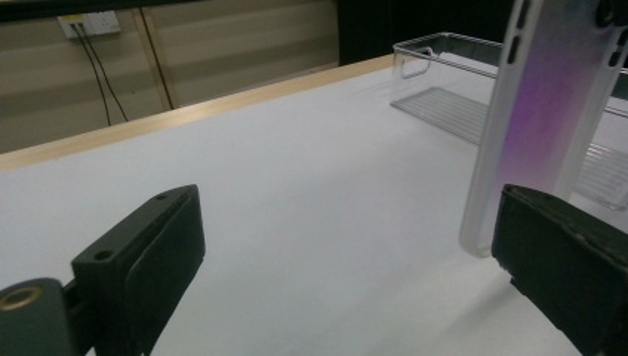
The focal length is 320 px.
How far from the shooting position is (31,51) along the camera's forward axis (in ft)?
3.449

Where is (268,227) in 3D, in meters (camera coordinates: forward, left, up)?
(0.243, 0.033, -0.038)

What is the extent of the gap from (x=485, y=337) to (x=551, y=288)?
4.86 inches

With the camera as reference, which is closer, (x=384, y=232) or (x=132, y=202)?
(x=384, y=232)

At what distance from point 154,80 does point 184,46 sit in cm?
19.0

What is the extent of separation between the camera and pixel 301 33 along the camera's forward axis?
1655 millimetres

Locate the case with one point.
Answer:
(541, 111)

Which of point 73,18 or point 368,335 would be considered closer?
point 368,335

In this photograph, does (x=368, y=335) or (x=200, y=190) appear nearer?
(x=368, y=335)

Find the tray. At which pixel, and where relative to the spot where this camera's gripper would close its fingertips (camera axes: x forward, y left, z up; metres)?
(458, 104), offset (0.283, -0.169, 0.097)

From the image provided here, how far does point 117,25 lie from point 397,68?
119.3 centimetres

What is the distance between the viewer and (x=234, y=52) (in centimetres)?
149.1

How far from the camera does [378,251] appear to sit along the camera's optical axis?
0.222 metres

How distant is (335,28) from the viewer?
1767 mm

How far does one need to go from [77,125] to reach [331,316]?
1.421m

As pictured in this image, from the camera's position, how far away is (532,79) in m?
0.142

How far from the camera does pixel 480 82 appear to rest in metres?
0.363

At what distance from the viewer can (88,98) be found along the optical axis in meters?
1.208

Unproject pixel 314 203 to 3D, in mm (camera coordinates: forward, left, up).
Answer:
(263, -1, -21)
